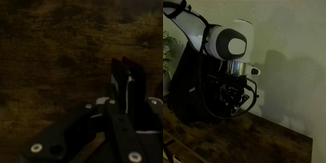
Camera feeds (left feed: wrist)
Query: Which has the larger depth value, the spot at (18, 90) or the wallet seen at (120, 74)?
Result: the spot at (18, 90)
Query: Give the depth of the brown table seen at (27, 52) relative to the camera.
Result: approx. 32.7 centimetres
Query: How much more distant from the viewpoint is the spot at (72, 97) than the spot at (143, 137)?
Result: approx. 25.0 centimetres
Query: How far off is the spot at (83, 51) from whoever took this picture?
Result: approx. 32.4 centimetres
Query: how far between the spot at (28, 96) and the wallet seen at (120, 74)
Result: approx. 24.1 centimetres
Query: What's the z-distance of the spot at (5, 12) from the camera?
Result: approx. 31.6 centimetres
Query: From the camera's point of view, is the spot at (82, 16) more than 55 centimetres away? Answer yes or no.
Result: no
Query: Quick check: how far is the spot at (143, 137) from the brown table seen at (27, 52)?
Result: approx. 28.8 centimetres
